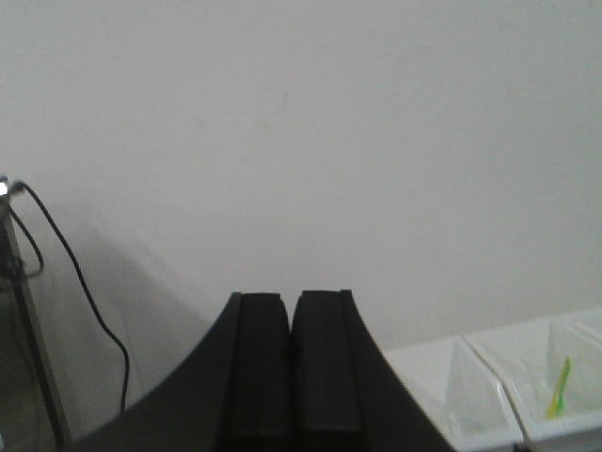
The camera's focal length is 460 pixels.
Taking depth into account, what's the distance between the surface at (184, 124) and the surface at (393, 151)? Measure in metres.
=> 0.395
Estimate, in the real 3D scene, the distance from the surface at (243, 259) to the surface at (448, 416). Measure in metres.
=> 0.432
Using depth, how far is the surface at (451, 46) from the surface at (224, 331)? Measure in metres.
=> 0.859
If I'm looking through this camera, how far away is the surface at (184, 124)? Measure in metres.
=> 0.886
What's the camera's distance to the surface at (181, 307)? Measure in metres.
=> 0.903
